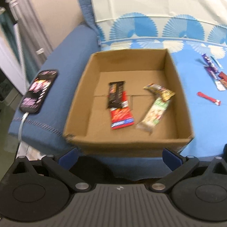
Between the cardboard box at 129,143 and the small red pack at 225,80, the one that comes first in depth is the cardboard box.
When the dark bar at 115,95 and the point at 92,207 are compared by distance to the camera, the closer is the point at 92,207.
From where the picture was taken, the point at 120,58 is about 47.3 cm away.
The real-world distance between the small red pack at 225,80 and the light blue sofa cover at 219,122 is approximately 25.0 cm.
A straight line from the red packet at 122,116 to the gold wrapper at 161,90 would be 14.3 cm long.
